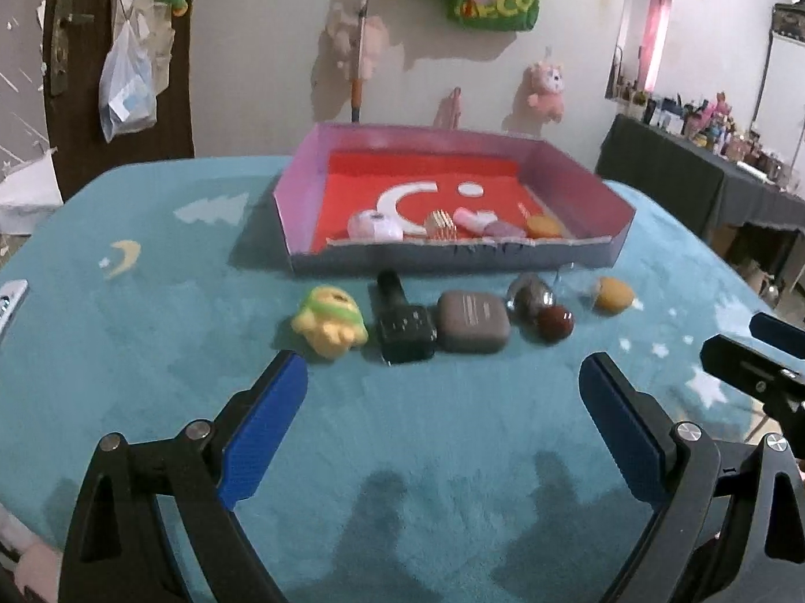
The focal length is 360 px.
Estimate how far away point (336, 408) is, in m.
0.180
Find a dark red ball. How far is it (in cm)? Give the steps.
Pixel: (555, 324)
Endpoints: (535, 328), (574, 319)
Span in pixels = √((574 − 535)² + (328 − 319)²) = 40 px
True span ≈ 2.8 cm
Depth = focal length × true span ÷ span in pixels = 360 × 2.8 ÷ 40 = 25.2 cm
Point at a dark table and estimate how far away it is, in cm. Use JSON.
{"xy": [704, 177], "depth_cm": 97.0}
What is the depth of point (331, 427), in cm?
17.0
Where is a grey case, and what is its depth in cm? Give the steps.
Pixel: (473, 321)
Endpoints: (436, 322), (509, 322)
Span in pixels = 509 − 436 = 73 px
True span ≈ 4.9 cm
Depth = focal length × true span ÷ span in pixels = 360 × 4.9 ÷ 73 = 24.2 cm
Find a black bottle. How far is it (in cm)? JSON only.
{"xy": [402, 327], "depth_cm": 21.5}
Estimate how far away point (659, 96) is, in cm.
139.0
